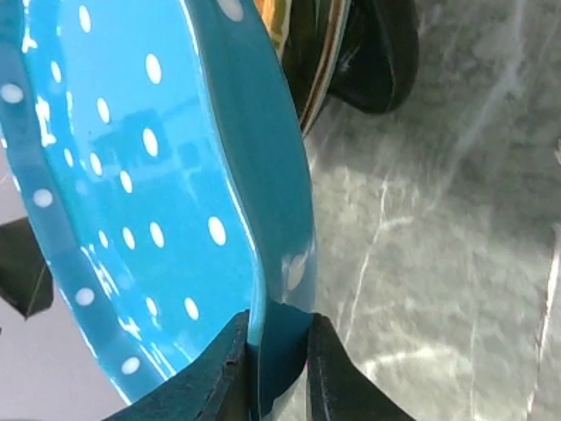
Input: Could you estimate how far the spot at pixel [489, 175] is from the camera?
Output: 23.3 centimetres
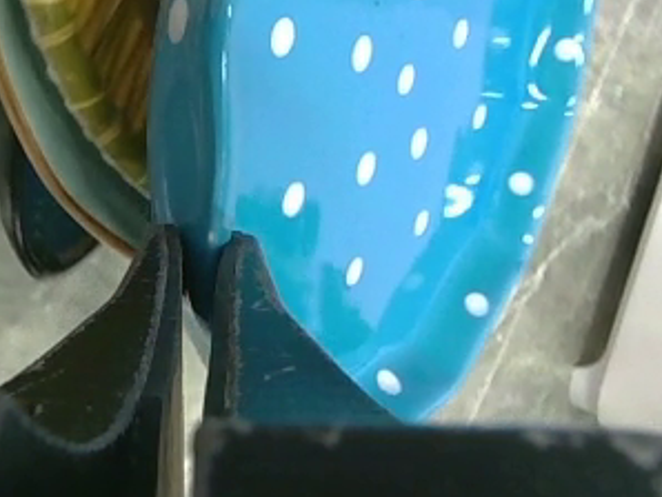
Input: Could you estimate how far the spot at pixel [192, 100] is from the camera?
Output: 13.7 centimetres
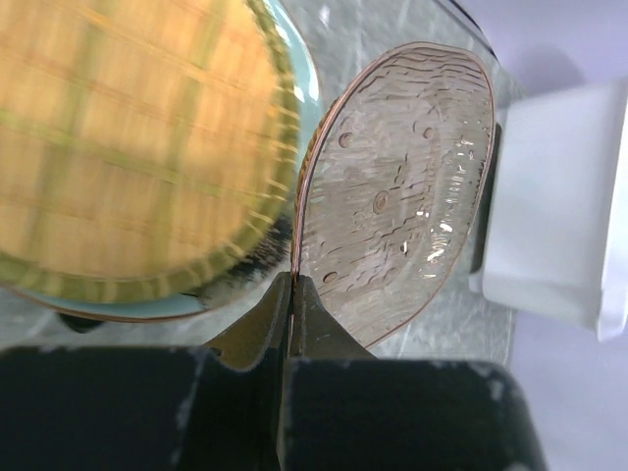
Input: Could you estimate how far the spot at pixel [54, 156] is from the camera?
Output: 15.4 centimetres
